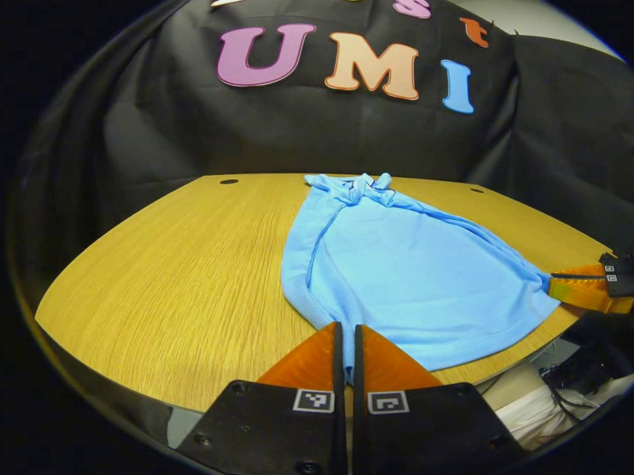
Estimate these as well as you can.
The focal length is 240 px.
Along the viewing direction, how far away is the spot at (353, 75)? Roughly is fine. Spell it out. fifty-eight centimetres
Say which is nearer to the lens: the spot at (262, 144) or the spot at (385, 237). the spot at (385, 237)
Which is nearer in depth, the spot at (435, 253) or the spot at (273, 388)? the spot at (273, 388)
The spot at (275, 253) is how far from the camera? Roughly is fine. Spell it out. twenty-seven centimetres
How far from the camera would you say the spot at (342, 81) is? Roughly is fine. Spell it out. fifty-nine centimetres
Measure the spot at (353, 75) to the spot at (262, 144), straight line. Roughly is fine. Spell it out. forty centimetres
